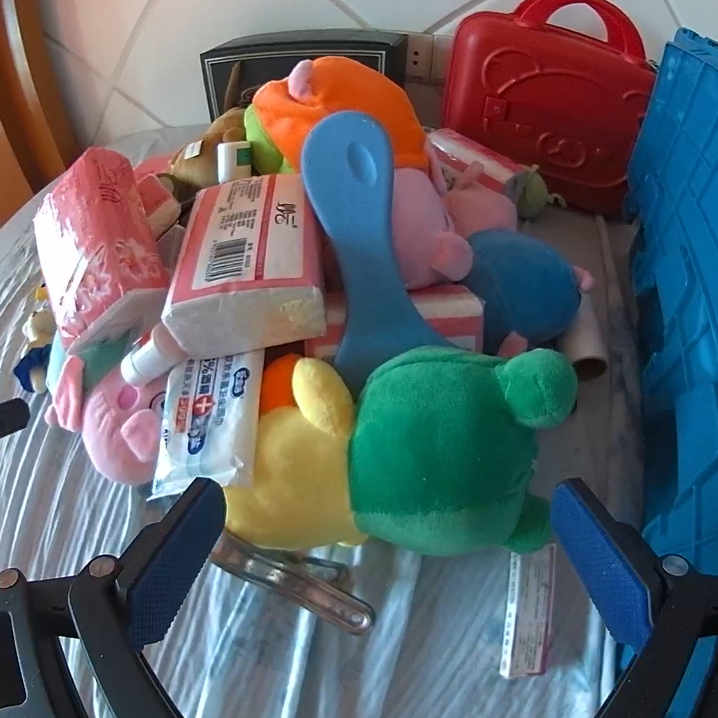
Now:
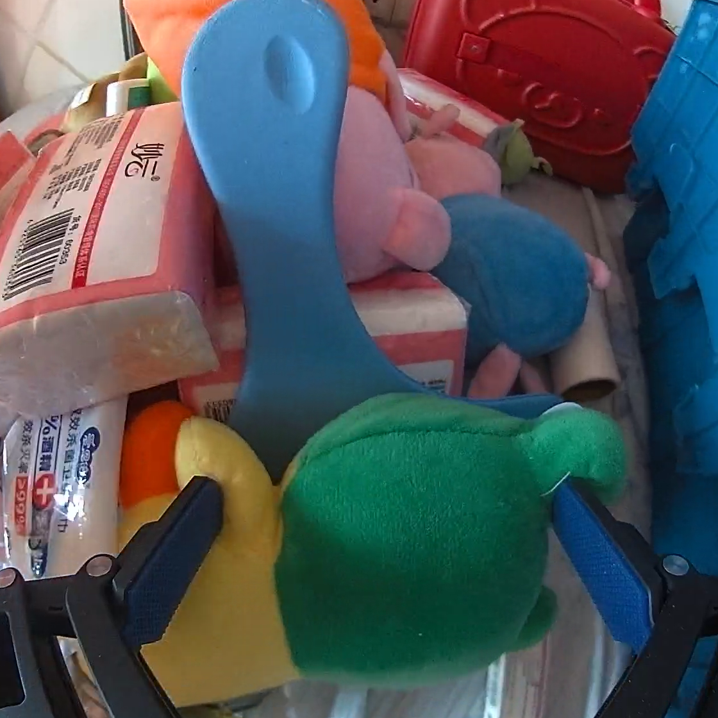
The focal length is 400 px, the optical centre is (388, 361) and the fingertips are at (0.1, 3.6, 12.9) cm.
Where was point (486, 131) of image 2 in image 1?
[505, 179]
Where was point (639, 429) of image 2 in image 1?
[632, 402]
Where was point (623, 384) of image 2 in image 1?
[617, 366]
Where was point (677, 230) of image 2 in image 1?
[649, 243]
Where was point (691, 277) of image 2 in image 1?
[654, 277]
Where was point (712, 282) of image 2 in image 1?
[663, 278]
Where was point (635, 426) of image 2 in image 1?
[627, 399]
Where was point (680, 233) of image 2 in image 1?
[650, 246]
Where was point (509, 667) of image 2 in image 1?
[523, 569]
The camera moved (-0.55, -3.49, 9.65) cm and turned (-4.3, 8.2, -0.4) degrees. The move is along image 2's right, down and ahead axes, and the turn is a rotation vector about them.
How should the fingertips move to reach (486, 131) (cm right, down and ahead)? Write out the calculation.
In image 1: (505, 179)
Lens distortion: too large to triangulate
Depth by eye ≈ 24.0 cm
Right of the camera ≈ 6.8 cm
Down from the camera ≈ -16.1 cm
From the fingertips = (right, down, depth) - fingertips = (6.8, -16.1, 24.0) - (0.1, 3.6, 12.9) = (6.7, -19.7, 11.1) cm
Is that point where the fingertips would close? no
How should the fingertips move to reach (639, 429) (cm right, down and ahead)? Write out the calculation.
In image 1: (632, 402)
Lens distortion: large, but it mostly cancels out here
Corrected for the turn = (632, 402) rotated by (4.3, -8.2, 0.4) degrees = (558, 371)
Shift in x = 558 - 639 = -81 px
Pixels from centre = 558 - 388 = 170 px
Depth = (focal length × move right - pixels from centre × move ahead) / shift = (400 × (-0.55) - 170 × 9.65) / (-81) = (-220 - 1640.5) / (-81) = -1860.5 / (-81) = 23.0 cm
Right of the camera ≈ 17.0 cm
Down from the camera ≈ 4.6 cm
From the fingertips = (right, down, depth) - fingertips = (17.0, 4.6, 23.0) - (0.1, 3.6, 12.9) = (16.9, 1.0, 10.1) cm
Is that point where the fingertips would close? no
